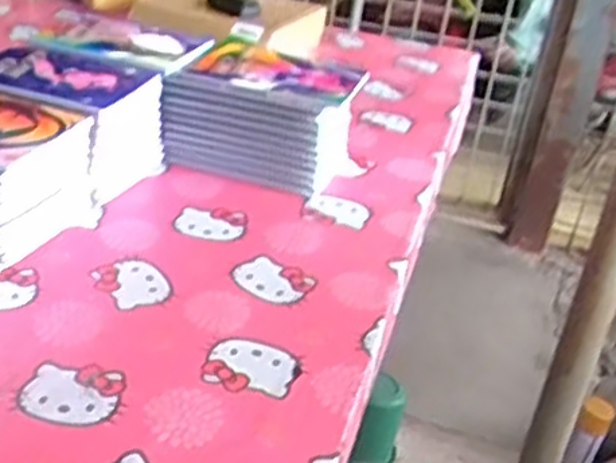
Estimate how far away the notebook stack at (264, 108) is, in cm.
105.6
